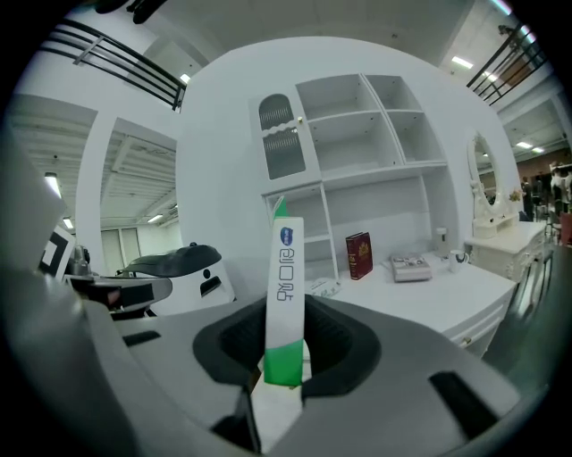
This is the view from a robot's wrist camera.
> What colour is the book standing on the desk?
Dark red
> How far does the camera sit from the packet at [287, 285]?
Around 92 mm.
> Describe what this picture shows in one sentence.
A wide-angle view from a gripper shows it holding a slim white and green package in front of a white desk with shelves, a dark red book and a few small items.
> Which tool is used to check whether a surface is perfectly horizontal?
A spirit level
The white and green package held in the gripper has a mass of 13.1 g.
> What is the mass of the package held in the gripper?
The package has a mass of 13.1 g.
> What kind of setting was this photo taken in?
It is a bright indoor room with white furniture, including a desk with shelves above it.
